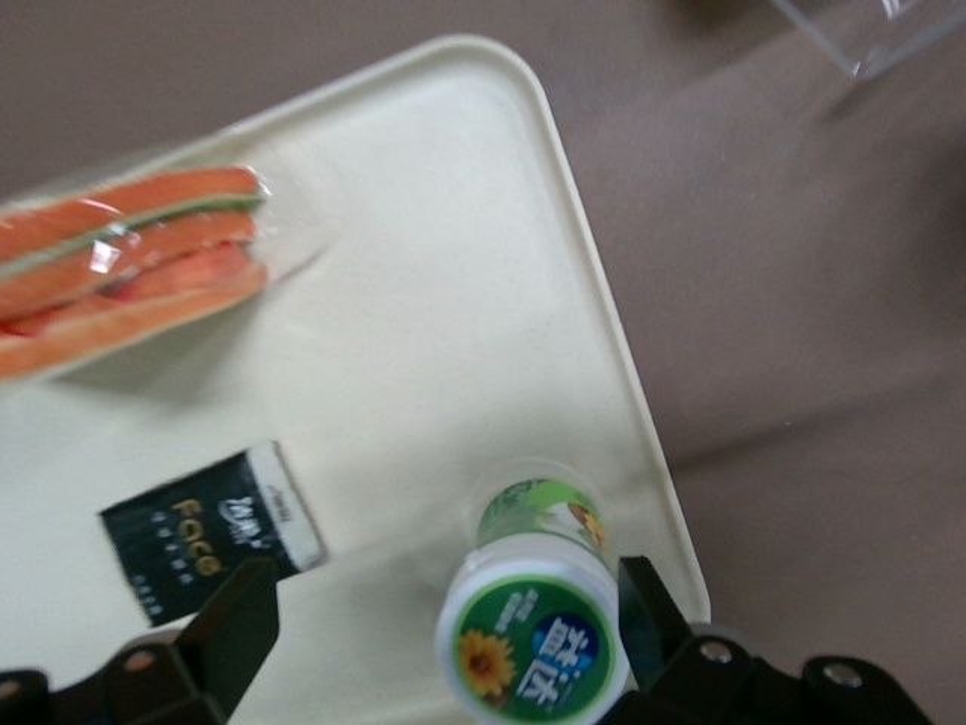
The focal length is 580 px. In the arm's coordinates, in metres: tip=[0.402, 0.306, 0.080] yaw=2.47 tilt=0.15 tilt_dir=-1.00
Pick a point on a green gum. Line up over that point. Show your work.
Green gum: pixel (533, 636)
Where the gripper would land: (497, 473)
Offset right in the picture ≈ 0.021 m
Offset up in the picture ≈ -0.019 m
Picture right, in the arm's axes = (cos(yaw), sin(yaw)) = (cos(2.47), sin(2.47)) = (-0.783, 0.622)
Picture up, in the arm's axes = (-sin(yaw), cos(yaw)) = (-0.622, -0.783)
Move = offset right × picture right + offset up × picture up = 0.021 × (-0.783, 0.622) + (-0.019) × (-0.622, -0.783) = (-0.005, 0.028) m
Target = tip + move = (0.402, 0.306) + (-0.005, 0.028) = (0.397, 0.334) m
Distance to move = √((-0.005)² + 0.028²) = 0.028 m
Already lined up (within 0.02 m)? 0.028 ≥ 0.02, so no
